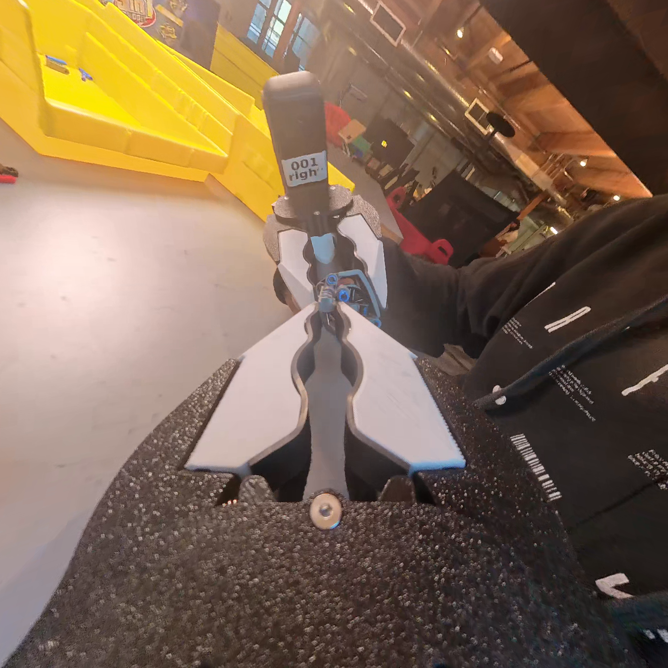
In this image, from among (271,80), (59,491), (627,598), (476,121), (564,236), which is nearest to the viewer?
(59,491)

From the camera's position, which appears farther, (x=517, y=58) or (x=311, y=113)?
(x=517, y=58)

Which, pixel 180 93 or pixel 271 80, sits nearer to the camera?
pixel 271 80

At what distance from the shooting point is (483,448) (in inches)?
2.67

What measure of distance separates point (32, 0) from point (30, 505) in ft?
1.941

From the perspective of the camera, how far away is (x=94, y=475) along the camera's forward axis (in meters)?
0.127

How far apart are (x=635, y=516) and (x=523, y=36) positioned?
4.595m

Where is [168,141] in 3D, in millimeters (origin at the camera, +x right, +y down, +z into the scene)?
(-180, -210, 306)

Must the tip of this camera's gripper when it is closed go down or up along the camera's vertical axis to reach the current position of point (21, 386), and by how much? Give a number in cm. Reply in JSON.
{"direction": "down", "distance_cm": 3.9}

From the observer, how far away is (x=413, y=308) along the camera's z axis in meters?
0.397

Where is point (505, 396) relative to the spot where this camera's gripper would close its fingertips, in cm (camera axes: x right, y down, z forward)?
(14.6, 6.8, 8.7)

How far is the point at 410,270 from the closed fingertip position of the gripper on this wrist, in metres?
0.258

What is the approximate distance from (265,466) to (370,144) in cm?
470.7

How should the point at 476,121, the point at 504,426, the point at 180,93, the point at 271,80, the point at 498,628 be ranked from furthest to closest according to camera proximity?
1. the point at 476,121
2. the point at 180,93
3. the point at 504,426
4. the point at 271,80
5. the point at 498,628

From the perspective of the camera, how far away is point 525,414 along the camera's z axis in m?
0.224

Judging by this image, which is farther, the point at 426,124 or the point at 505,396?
the point at 426,124

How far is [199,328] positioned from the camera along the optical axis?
22.0cm

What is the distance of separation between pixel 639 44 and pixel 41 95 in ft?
15.203

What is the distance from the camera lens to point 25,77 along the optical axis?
212 mm

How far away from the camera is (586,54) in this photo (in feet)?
9.292

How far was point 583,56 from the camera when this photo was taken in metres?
2.853

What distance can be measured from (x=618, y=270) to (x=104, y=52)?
68.9 cm

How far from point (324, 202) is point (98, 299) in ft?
0.617

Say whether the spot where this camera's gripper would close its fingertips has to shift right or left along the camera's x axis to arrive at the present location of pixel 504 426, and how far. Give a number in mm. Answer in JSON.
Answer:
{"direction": "right", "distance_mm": 141}

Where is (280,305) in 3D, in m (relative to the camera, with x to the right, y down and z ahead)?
(-0.058, -0.031, 0.306)

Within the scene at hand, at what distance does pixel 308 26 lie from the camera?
3965 mm

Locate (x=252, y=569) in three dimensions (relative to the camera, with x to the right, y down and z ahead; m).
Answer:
(-0.013, 0.038, 0.045)
